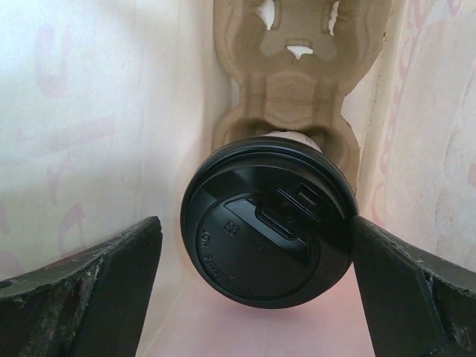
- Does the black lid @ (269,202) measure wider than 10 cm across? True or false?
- false
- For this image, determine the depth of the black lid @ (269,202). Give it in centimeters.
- 13.6 cm or so.
